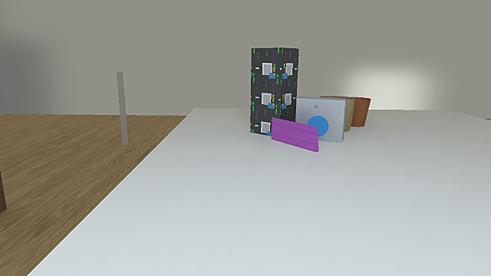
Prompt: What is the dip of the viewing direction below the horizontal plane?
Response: Roughly 13 deg

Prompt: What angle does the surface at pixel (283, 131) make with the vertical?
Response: Roughly 0 deg

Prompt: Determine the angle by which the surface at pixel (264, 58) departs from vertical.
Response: Roughly 0 deg

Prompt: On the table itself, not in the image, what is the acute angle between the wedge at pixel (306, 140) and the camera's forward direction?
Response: Roughly 38 deg

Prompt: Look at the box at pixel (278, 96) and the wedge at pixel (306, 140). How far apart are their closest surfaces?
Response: Roughly 1.4 cm

